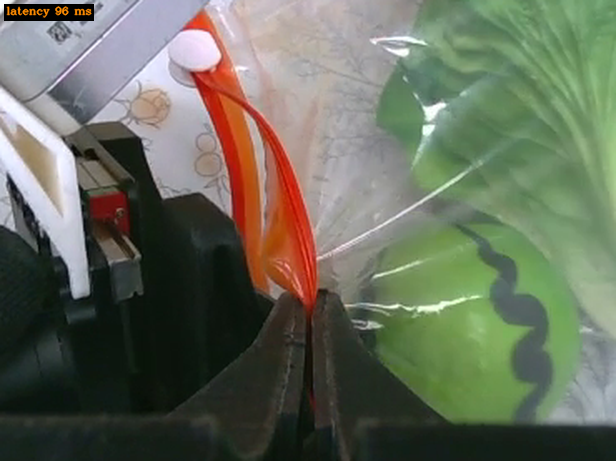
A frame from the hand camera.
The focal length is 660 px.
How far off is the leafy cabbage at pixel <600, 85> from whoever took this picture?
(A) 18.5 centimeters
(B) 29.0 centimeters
(A) 18.5 centimeters
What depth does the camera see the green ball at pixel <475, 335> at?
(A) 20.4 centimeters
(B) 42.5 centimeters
(A) 20.4 centimeters
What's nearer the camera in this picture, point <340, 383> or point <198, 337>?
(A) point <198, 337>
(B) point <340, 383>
(B) point <340, 383>
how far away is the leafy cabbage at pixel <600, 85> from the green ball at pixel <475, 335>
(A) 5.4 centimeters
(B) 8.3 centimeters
(B) 8.3 centimeters
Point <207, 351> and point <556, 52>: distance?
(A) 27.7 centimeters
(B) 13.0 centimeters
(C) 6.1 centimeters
(B) 13.0 centimeters
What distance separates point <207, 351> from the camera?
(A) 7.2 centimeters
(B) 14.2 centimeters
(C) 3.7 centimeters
(B) 14.2 centimeters
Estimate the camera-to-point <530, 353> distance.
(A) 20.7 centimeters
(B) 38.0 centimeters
(A) 20.7 centimeters
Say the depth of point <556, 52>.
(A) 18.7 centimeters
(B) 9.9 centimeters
(A) 18.7 centimeters
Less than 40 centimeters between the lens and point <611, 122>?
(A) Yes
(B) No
(A) Yes
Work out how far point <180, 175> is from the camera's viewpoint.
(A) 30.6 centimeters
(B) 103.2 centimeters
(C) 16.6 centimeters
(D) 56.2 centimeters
(A) 30.6 centimeters
